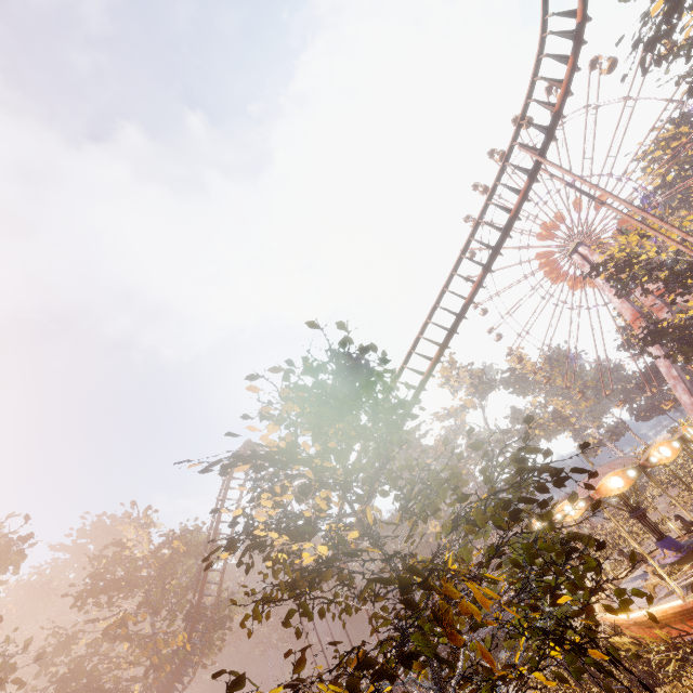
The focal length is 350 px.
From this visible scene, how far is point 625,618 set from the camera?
40.3 ft

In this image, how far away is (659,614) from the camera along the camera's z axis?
11.4m

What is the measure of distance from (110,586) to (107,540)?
50454 millimetres

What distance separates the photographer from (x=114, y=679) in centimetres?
2395

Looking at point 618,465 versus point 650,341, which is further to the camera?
point 650,341

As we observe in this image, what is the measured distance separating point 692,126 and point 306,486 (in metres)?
84.7

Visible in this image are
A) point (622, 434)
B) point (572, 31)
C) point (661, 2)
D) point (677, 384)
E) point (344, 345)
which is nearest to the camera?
point (344, 345)

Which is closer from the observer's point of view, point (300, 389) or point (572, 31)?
point (300, 389)

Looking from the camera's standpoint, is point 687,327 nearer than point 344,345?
No

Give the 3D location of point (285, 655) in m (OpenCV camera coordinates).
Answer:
(-0.82, 4.14, 4.64)

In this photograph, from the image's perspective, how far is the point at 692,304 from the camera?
2611 cm

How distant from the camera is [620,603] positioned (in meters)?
3.40

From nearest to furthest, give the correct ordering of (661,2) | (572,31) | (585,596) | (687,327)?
(585,596) < (572,31) < (661,2) < (687,327)

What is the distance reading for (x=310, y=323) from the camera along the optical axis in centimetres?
473

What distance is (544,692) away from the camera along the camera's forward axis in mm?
14234

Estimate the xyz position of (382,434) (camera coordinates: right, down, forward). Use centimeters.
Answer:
(57, 138, 541)

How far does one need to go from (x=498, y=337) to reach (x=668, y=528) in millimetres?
42583

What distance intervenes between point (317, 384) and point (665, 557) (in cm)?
1777

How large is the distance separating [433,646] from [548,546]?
1.78 metres

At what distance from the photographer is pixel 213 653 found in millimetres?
33719

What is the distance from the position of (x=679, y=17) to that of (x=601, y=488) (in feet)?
118

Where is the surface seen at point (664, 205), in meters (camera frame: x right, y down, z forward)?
(58.56, -26.04, 63.84)

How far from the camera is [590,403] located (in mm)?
71375
